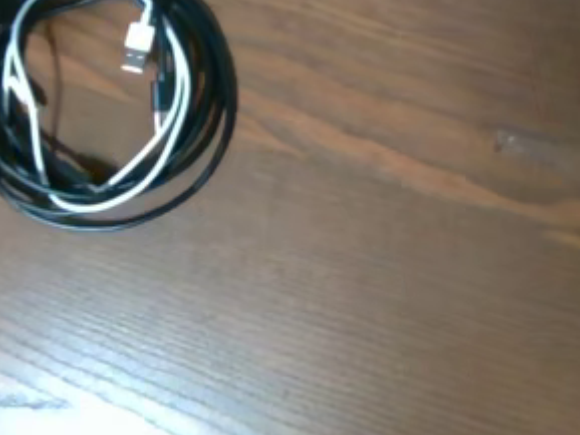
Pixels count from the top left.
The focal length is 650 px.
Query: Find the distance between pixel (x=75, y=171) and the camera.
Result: 14.8 in or so.
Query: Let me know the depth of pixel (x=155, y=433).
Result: I'd say 14.6 in.
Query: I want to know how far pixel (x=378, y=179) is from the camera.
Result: Depth: 14.7 in.
